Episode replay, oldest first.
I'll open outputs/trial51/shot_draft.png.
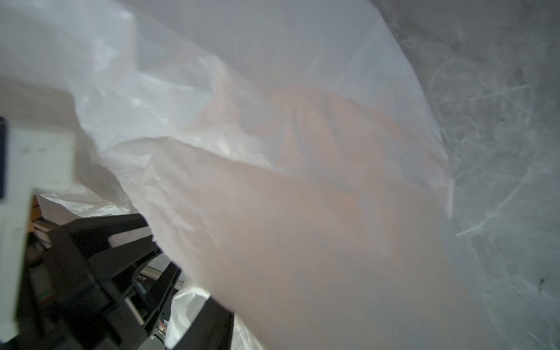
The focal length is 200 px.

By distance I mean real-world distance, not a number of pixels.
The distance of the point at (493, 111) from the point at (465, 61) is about 3.8 cm.
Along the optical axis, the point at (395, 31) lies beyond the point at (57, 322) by 4.5 cm.
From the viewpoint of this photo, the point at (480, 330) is 17.9 cm away.
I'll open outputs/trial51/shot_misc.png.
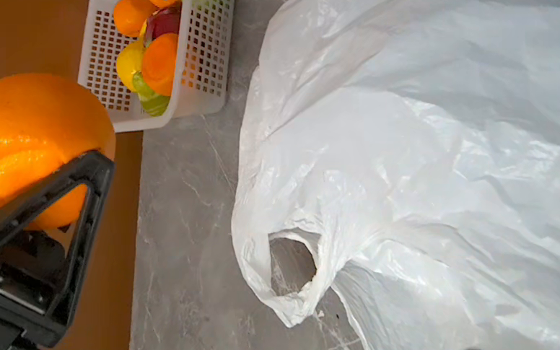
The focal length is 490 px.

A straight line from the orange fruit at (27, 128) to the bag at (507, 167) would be 22.8 cm long.
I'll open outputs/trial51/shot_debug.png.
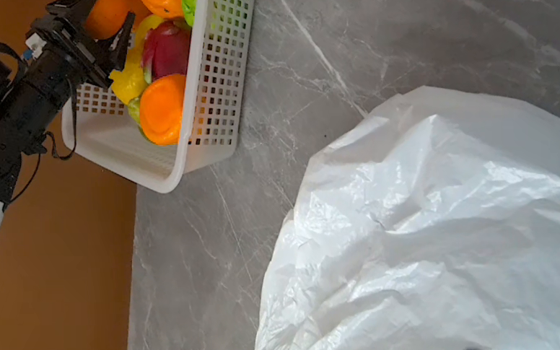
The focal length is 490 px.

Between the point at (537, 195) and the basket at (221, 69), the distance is 34.4 cm.
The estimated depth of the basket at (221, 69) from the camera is 51.2 cm.
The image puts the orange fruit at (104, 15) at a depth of 55.6 cm.
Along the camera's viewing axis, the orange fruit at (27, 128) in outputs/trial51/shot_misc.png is 20.8 cm out.
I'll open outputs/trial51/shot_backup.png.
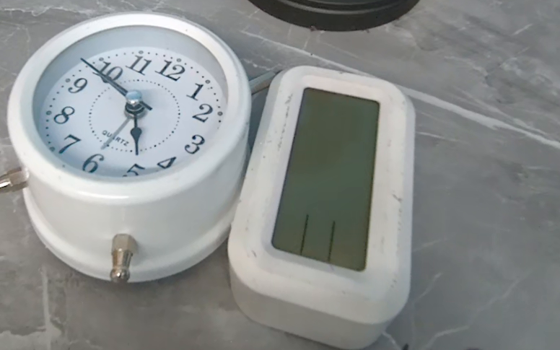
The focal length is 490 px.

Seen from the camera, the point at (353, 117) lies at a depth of 18.1 cm.
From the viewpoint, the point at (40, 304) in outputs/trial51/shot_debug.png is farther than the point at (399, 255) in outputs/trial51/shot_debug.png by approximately 43.9 cm.
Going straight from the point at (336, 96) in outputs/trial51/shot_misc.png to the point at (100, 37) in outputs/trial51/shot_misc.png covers 65.0 cm.
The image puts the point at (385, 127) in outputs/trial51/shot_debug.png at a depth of 29.4 cm.
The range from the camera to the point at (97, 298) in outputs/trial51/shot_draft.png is 10.7 cm.
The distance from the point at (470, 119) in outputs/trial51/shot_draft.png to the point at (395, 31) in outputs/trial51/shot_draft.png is 8.0 cm.
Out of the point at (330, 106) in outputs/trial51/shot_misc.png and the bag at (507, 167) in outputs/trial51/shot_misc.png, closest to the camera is the bag at (507, 167) in outputs/trial51/shot_misc.png.
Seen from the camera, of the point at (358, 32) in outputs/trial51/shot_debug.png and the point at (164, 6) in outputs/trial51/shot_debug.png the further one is the point at (164, 6) in outputs/trial51/shot_debug.png.
